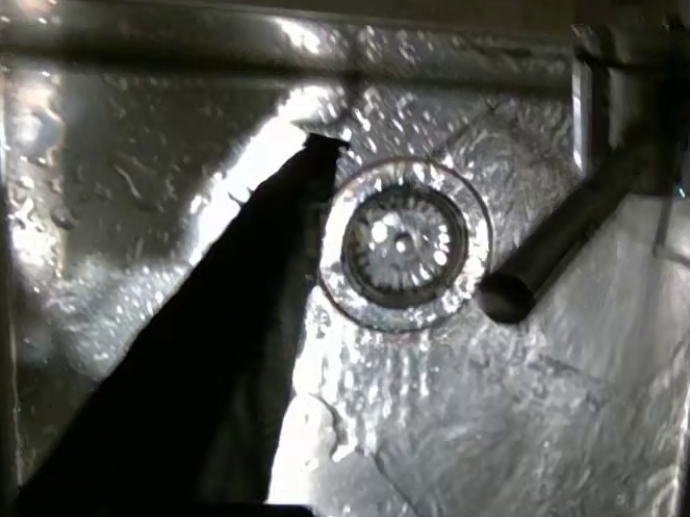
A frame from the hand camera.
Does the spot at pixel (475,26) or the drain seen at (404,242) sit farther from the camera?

I think the drain seen at (404,242).

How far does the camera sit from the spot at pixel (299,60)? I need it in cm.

38.8 cm or so.

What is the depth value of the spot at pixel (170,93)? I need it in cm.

39.1 cm, roughly.

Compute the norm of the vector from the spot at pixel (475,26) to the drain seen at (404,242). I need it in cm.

Straight line: 23.7 cm.

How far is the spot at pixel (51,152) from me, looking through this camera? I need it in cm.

The depth is 39.4 cm.

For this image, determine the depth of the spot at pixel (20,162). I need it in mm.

394 mm from the camera.

